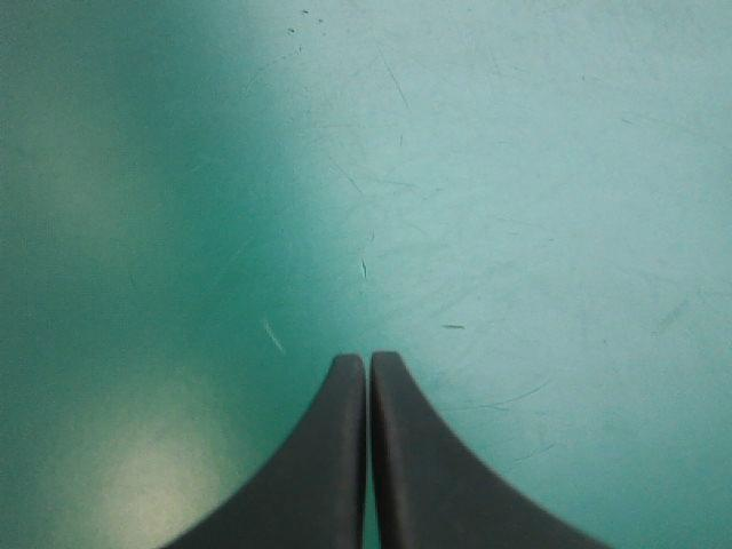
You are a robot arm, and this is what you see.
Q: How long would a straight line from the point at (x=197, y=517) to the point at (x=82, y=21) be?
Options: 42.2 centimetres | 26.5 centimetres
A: 26.5 centimetres
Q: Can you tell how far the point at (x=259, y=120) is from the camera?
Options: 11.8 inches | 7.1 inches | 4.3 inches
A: 11.8 inches
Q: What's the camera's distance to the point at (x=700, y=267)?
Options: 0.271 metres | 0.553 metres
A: 0.271 metres
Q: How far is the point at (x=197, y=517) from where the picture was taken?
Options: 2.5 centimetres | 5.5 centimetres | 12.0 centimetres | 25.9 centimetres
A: 25.9 centimetres
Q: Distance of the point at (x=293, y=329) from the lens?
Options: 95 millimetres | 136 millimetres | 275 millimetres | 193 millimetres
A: 275 millimetres
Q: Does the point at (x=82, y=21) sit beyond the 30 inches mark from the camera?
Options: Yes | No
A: No
